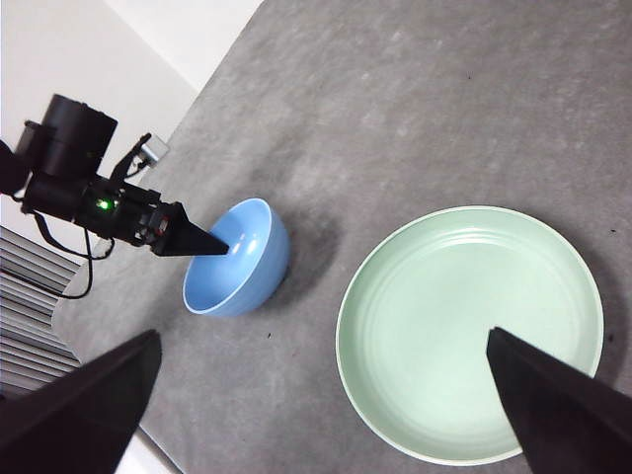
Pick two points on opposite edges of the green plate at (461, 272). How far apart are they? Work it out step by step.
Actual size ≈ 19.6 cm
Edges: (372, 428), (557, 234)
Size in the image = sqrt((557 - 372)^2 + (428 - 234)^2) = 268 px
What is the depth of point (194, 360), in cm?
50.4
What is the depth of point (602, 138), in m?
0.368
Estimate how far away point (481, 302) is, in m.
0.354
